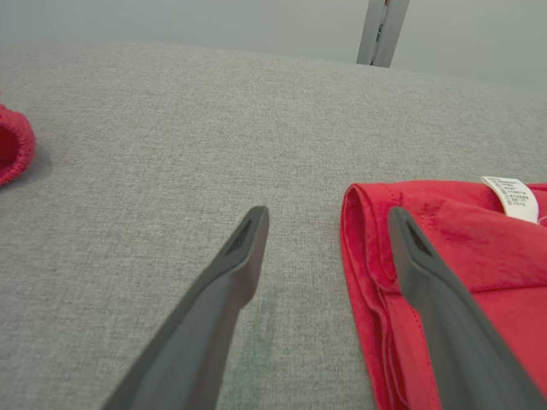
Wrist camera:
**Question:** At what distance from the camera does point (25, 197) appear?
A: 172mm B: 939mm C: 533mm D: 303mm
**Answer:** A

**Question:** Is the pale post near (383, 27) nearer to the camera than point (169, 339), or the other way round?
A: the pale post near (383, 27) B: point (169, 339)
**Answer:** B

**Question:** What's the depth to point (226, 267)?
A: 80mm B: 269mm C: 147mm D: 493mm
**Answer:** A

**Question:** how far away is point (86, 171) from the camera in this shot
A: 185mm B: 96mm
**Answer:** A

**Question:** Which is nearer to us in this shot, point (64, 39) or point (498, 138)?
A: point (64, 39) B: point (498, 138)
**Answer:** B

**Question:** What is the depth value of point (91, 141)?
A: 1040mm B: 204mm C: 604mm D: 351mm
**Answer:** B

